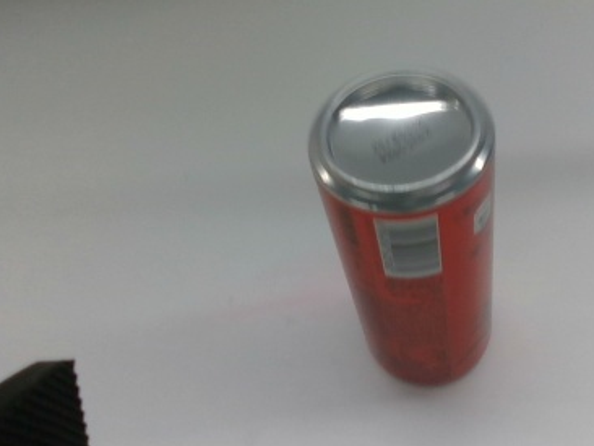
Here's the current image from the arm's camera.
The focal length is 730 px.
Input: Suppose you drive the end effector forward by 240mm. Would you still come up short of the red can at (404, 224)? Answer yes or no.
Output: no
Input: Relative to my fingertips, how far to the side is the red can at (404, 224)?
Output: right 4mm
